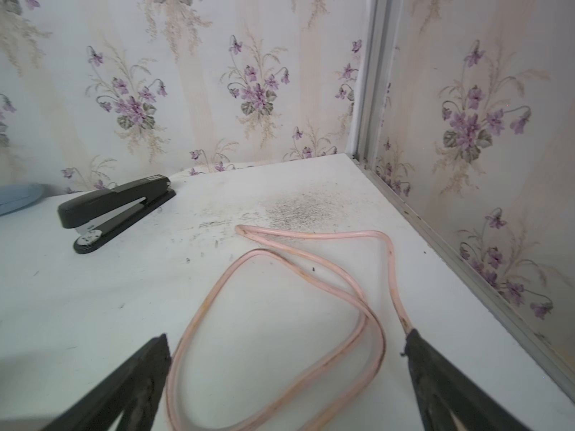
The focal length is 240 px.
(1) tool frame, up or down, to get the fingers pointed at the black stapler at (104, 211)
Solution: down
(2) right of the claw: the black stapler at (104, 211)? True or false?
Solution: False.
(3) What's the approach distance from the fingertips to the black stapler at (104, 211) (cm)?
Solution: 23
